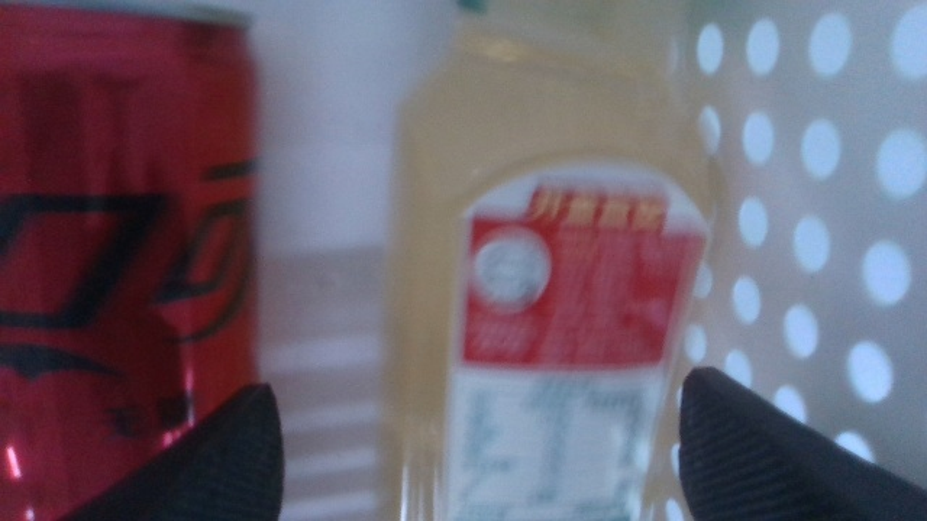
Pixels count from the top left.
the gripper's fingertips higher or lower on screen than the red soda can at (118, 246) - lower
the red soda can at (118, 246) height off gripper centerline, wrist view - up: 2 centimetres
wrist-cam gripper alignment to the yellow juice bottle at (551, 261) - right: 2 centimetres / up: 2 centimetres
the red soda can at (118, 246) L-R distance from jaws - left: 9 centimetres
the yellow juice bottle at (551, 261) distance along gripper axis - 4 centimetres
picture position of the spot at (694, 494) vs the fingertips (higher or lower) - lower
